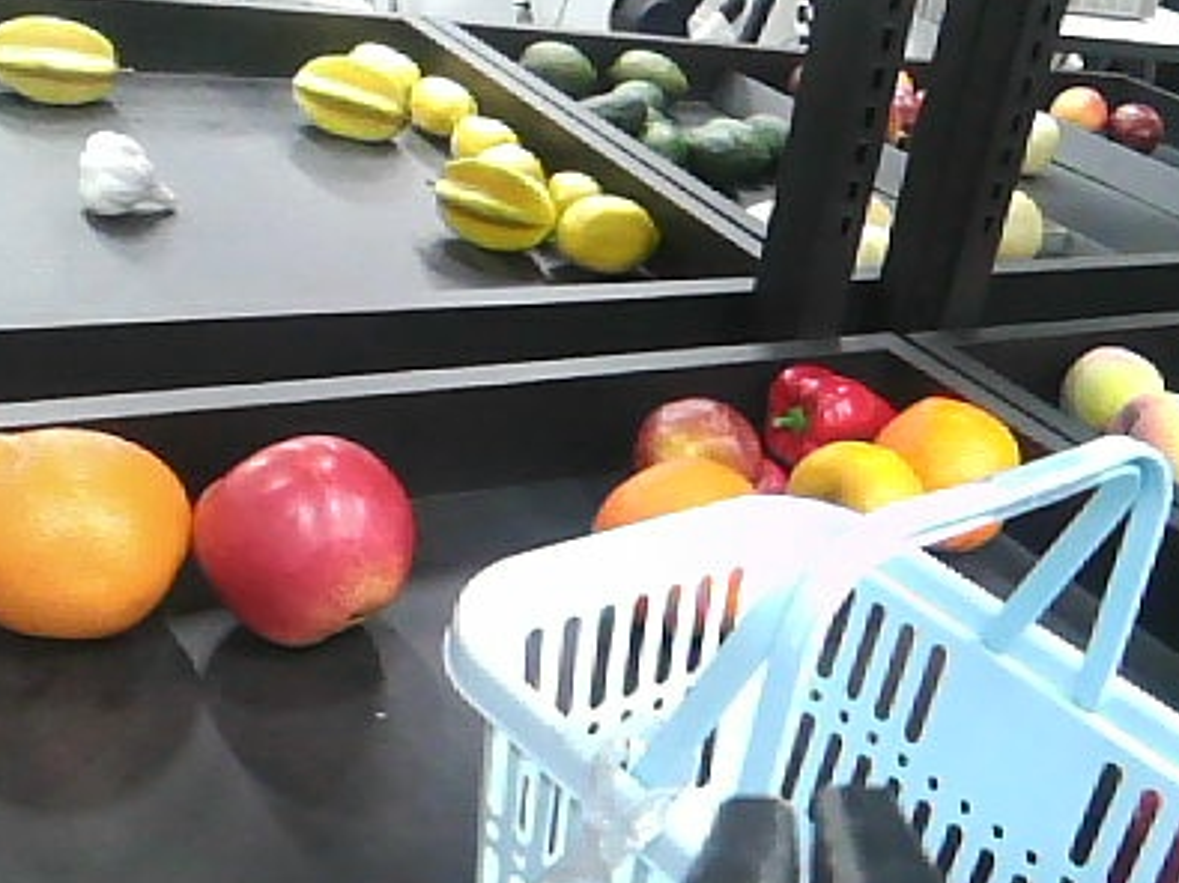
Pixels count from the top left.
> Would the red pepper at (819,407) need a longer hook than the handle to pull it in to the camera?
yes
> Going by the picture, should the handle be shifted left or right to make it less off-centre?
left
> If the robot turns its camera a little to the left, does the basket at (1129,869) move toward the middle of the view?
no
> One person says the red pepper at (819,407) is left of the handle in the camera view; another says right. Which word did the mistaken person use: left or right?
right
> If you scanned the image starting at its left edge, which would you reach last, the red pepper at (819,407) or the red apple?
the red pepper
